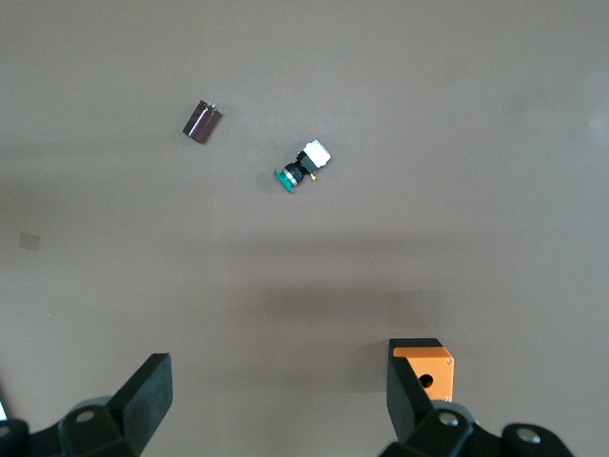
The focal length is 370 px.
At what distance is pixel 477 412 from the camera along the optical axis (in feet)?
1.918

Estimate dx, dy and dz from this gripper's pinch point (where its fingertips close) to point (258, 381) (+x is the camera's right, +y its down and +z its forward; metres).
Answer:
(-0.066, 0.178, 0.413)

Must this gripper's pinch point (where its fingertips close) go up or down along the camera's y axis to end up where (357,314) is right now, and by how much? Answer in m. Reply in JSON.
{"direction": "down", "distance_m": 0.069}

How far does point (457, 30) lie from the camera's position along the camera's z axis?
50.1cm

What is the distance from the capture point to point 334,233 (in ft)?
1.780

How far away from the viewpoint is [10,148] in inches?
20.65

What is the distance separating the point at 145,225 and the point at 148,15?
0.290 metres

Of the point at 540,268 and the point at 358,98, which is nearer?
the point at 358,98

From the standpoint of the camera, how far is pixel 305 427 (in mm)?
589

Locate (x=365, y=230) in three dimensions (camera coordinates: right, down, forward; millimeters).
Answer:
(87, 1, 542)

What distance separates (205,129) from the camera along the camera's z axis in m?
0.504

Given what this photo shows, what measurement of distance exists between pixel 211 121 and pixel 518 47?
0.435 m

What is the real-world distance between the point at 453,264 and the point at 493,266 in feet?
0.199

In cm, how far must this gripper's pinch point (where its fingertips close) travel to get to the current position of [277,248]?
38.5

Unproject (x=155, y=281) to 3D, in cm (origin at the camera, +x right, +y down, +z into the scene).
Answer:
(-22.8, 7.7, 55.3)

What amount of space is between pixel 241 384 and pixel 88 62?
52.2 centimetres

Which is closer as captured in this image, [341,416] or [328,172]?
[328,172]

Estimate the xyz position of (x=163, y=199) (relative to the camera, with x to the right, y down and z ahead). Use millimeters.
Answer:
(-209, -44, 535)

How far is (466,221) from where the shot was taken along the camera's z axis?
54.0 centimetres

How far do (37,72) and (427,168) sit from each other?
0.565m

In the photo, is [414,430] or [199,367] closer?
[414,430]

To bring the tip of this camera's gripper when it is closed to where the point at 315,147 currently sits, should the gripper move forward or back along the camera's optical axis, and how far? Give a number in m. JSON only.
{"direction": "forward", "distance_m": 0.338}

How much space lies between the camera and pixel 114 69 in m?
0.509

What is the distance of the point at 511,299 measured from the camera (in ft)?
1.829

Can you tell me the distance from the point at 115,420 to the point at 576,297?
648mm
